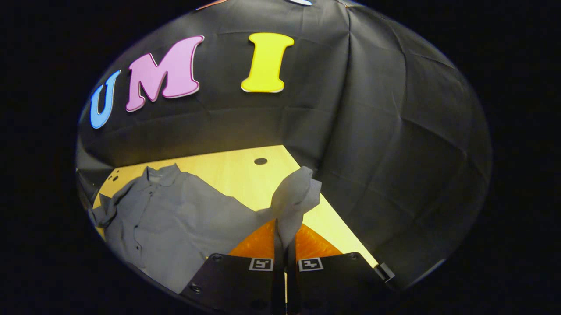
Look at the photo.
I'm checking: the spot at (366, 160) further than 0.37 m from the camera? Yes or no? -> Yes.
What distance separates the spot at (365, 201) from the camera? -> Its depth is about 0.537 m.
Quick one: the grey garment seen at (175, 214) or the spot at (313, 62), which is farther out from the camera? -> The spot at (313, 62) is more distant.
Would you say the smooth light wood-grain table seen at (228, 169) lies more than 1 m from where the camera is? Yes or no? -> No.
